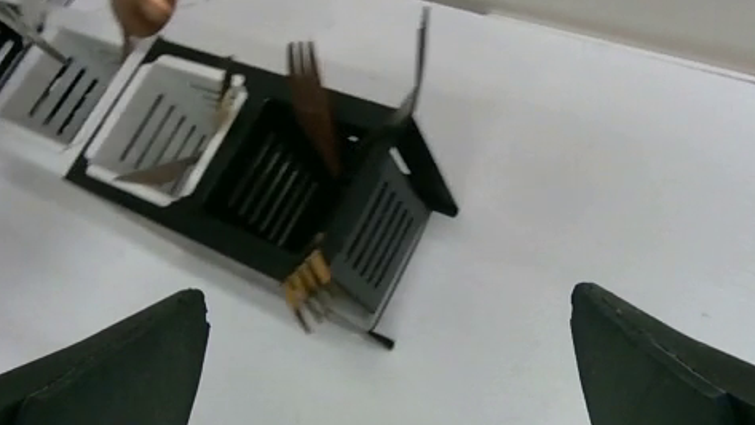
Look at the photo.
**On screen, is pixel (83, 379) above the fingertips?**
No

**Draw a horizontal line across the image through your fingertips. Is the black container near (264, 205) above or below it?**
Above

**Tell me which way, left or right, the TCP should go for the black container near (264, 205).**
Left

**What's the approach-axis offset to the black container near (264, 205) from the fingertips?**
0.169 m

